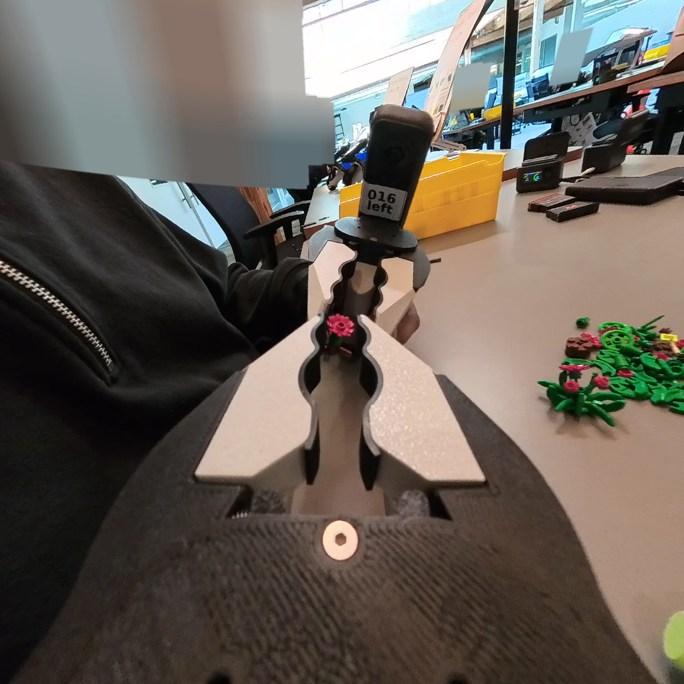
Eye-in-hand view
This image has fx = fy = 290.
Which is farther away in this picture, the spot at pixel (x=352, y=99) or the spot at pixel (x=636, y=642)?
The spot at pixel (x=352, y=99).
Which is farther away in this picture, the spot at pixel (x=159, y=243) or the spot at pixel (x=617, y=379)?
The spot at pixel (x=159, y=243).
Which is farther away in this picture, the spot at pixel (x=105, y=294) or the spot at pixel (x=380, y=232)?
The spot at pixel (x=380, y=232).
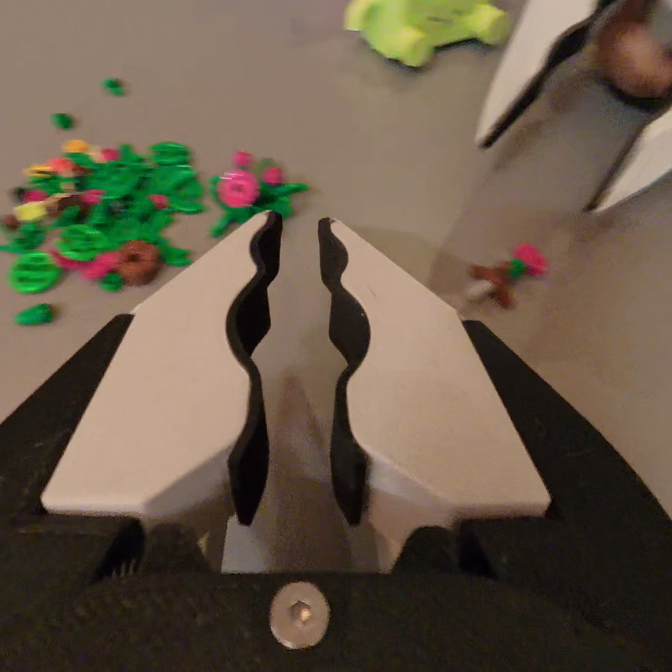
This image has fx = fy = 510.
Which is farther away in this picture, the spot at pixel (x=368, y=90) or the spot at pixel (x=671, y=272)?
The spot at pixel (x=368, y=90).
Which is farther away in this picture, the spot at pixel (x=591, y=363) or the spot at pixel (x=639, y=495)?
The spot at pixel (x=591, y=363).
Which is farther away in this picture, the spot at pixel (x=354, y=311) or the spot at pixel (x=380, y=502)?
The spot at pixel (x=354, y=311).
